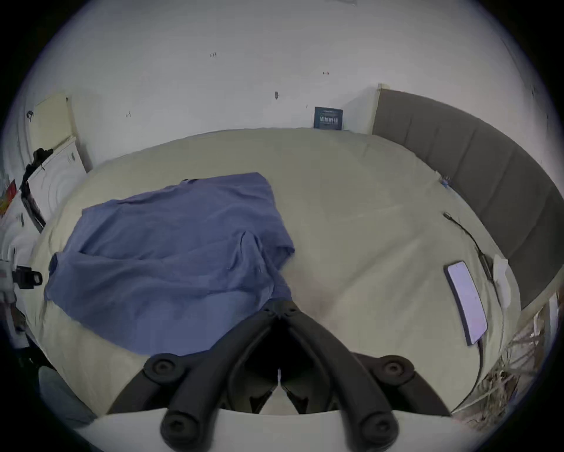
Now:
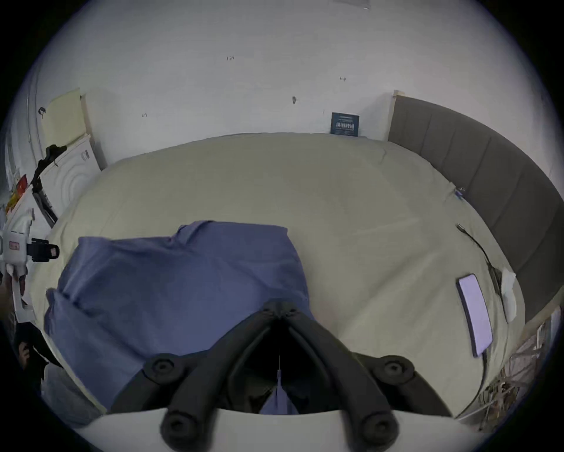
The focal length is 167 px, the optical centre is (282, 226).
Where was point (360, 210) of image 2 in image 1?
[340, 199]
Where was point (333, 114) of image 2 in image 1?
[316, 108]
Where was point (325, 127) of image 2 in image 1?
[308, 121]
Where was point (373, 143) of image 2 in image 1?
[357, 136]
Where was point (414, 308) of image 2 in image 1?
[401, 297]
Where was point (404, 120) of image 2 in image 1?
[387, 113]
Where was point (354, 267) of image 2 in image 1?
[334, 255]
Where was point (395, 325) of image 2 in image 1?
[380, 316]
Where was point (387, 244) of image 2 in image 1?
[369, 231]
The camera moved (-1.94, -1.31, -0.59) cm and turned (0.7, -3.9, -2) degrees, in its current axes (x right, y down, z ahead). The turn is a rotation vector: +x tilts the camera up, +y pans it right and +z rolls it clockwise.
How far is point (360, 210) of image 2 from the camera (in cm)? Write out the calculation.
Match in image 1: (340, 199)
Lens distortion: too large to triangulate
Depth by eye ≈ 31.4 cm
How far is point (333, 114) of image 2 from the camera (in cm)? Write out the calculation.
Match in image 1: (316, 108)
Lens distortion: too large to triangulate
Depth by eye ≈ 79.5 cm
